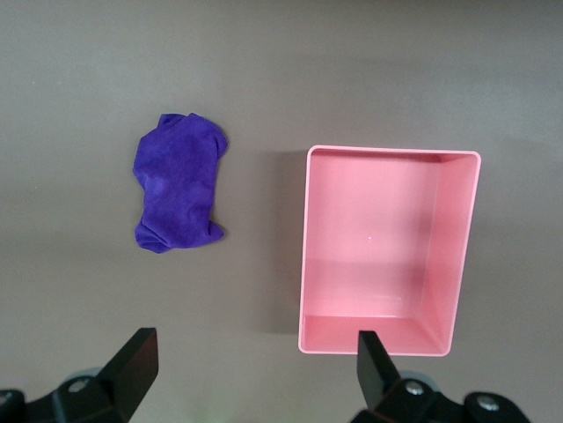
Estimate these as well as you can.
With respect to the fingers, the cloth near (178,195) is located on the left.
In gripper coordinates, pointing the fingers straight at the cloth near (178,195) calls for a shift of 0.158 meters to the left and 0.043 meters up.
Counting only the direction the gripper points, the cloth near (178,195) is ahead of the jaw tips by 0.401 meters.
